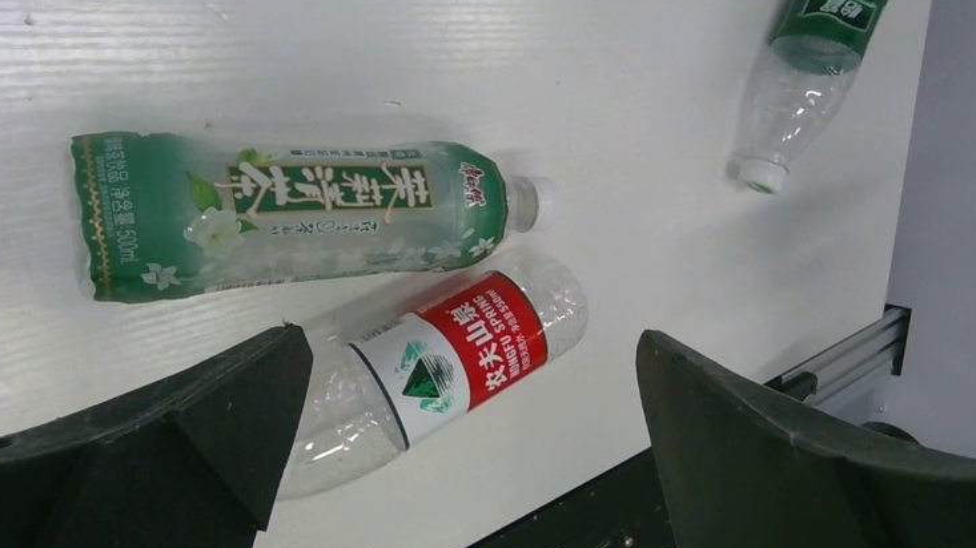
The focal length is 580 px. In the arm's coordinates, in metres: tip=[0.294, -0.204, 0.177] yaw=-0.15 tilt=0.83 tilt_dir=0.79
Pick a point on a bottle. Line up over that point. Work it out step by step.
Bottle: pixel (807, 64)
Spot straight below the gripper: (334, 256)
Error right in the picture ≈ 0.371 m
Error up in the picture ≈ 0.099 m
Picture right, in the arm's axes = (cos(yaw), sin(yaw)) = (cos(-0.15), sin(-0.15)) = (0.989, -0.149)
Picture up, in the arm's axes = (-sin(yaw), cos(yaw)) = (0.149, 0.989)
Move = error right × picture right + error up × picture up = 0.371 × (0.989, -0.149) + 0.099 × (0.149, 0.989) = (0.382, 0.043) m
New position = tip + move = (0.294, -0.204) + (0.382, 0.043) = (0.676, -0.161) m
Length of the move = √(0.382² + 0.043²) = 0.384 m
Lined up before the move (within 0.02 m)? 0.384 ≥ 0.02, so no
